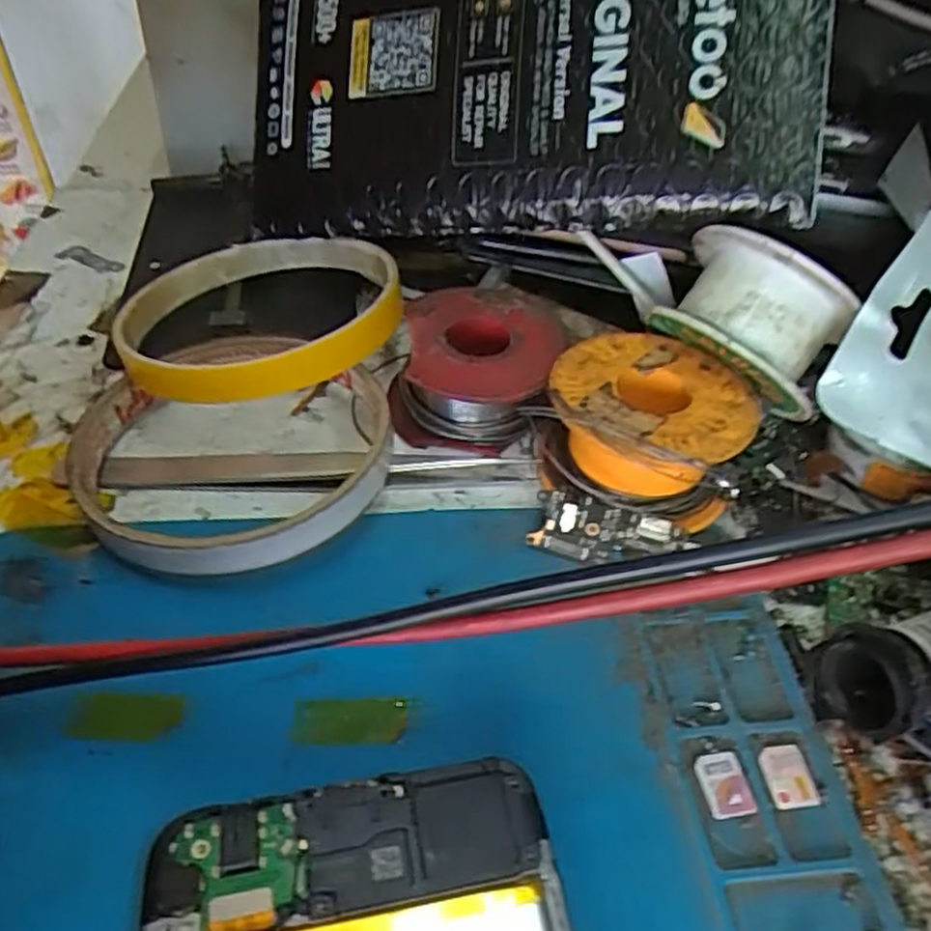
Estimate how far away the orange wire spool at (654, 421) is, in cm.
20.5
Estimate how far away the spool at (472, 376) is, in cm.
22.5
